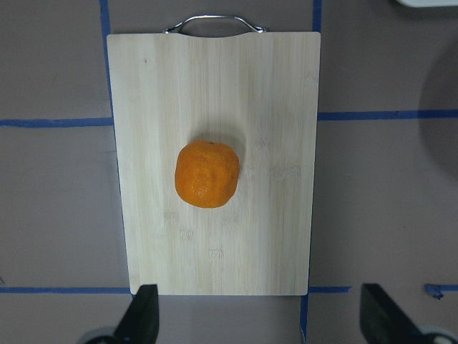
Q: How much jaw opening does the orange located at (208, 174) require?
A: Approximately 70 millimeters.
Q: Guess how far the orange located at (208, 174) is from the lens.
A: It's 343 millimeters away.
